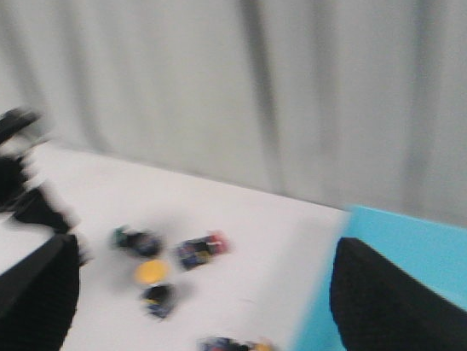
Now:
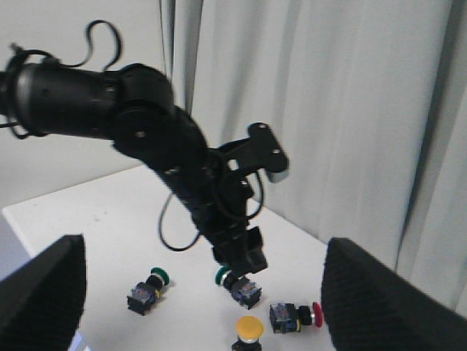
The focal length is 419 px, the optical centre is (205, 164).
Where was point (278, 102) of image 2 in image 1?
[128, 48]
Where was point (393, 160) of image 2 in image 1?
[248, 72]
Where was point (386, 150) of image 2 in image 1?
[239, 63]
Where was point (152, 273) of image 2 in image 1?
hidden
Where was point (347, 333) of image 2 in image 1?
on the gripper
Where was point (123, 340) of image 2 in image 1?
hidden
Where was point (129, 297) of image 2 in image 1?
hidden
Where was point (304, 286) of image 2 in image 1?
[205, 220]
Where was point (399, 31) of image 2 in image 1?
out of view
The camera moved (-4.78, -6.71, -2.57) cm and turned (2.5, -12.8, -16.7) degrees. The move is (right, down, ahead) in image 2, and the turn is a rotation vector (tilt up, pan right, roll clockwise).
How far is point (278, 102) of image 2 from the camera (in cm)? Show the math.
Match in image 1: (128, 48)
Lens distortion: small
Without the rotation = (128, 48) rotated by (-2.5, 12.8, 16.7) degrees = (255, 65)
Shift in y = 65 - 102 = -37 px
Pixels from centre = 65 - 164 = -99 px
Depth = (focal length · move down - pixels from centre · move ahead) / shift = (419 · (-6.71) - (-99) · (-2.57)) / (-37) = (-2811.49 - 254.43) / (-37) = -3065.92 / (-37) = 82.9 cm
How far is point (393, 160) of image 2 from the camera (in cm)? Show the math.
Match in image 1: (248, 72)
Lens distortion: small
Without the rotation = (248, 72) rotated by (-2.5, 12.8, 16.7) degrees = (368, 117)
Shift in y = 117 - 160 = -43 px
Pixels from centre = 117 - 164 = -47 px
Depth = (focal length · move down - pixels from centre · move ahead) / shift = (419 · (-6.71) - (-47) · (-2.57)) / (-43) = (-2811.49 - 120.79) / (-43) = -2932.28 / (-43) = 68.2 cm
